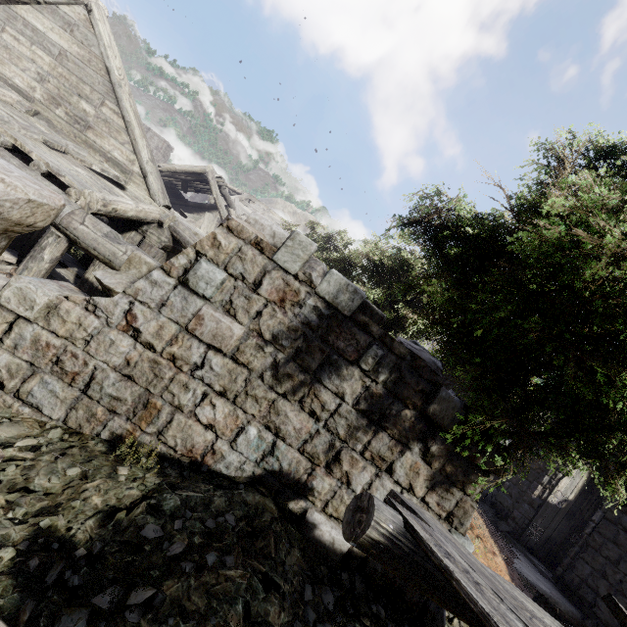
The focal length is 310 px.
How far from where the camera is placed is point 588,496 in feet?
33.8

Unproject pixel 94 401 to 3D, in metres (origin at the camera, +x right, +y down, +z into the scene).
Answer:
(-2.51, 1.01, 3.59)

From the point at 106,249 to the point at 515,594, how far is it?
669cm

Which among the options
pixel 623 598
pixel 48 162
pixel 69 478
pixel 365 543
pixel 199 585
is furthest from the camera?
pixel 623 598

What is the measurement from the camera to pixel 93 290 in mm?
7582

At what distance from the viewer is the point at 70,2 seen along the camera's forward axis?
7637 millimetres

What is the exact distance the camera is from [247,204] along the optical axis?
1102 inches

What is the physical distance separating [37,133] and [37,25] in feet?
12.4

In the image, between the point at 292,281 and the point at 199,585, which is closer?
the point at 199,585

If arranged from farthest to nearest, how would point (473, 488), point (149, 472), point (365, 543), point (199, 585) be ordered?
point (473, 488)
point (149, 472)
point (199, 585)
point (365, 543)

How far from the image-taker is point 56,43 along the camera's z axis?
7703 millimetres

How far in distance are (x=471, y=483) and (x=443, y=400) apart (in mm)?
1189

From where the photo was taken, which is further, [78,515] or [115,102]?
[115,102]

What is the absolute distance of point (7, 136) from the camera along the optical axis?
5.64 metres

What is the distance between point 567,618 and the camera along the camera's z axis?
113 inches

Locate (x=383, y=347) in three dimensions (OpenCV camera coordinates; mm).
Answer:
(864, 417, 3865)

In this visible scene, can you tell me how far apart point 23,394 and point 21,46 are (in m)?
9.43

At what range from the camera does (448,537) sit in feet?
7.72

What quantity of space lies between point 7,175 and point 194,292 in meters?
2.56

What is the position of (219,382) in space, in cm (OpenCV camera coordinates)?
(-111, 82, 372)

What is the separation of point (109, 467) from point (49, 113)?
29.9 feet

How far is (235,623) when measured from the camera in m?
2.45

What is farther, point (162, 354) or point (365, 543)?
point (162, 354)
